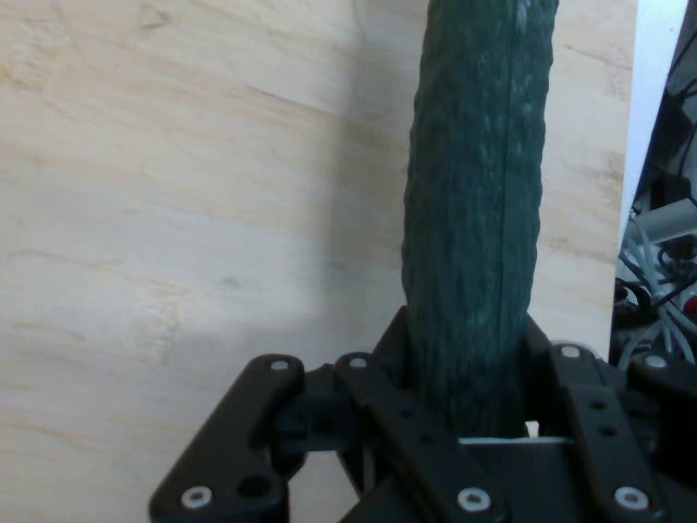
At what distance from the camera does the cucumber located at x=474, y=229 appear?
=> 16 centimetres
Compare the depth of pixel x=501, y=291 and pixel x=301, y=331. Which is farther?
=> pixel x=301, y=331
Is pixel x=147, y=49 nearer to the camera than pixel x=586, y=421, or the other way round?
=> pixel x=586, y=421
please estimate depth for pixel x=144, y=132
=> 21 centimetres
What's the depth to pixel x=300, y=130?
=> 23 centimetres
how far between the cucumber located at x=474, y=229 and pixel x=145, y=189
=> 10 centimetres
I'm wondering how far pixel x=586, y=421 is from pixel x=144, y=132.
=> 16 centimetres
